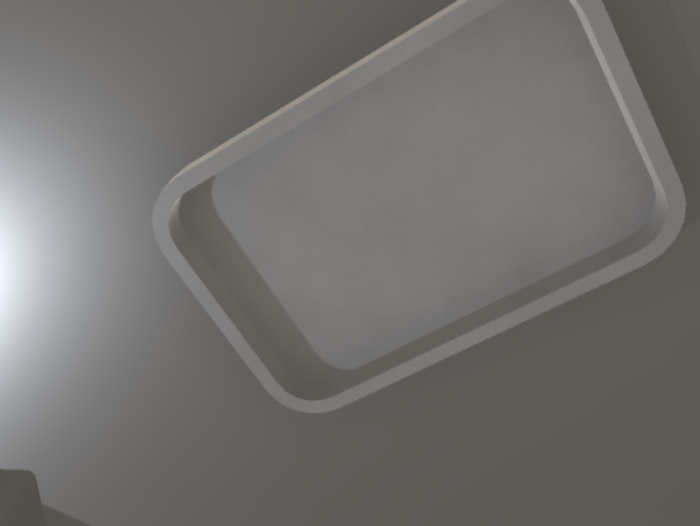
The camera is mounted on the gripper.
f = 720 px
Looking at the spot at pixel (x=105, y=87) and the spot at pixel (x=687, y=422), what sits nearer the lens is the spot at pixel (x=105, y=87).
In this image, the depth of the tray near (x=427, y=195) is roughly 32.2 cm.
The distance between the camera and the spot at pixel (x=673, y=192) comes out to 29.9 cm.
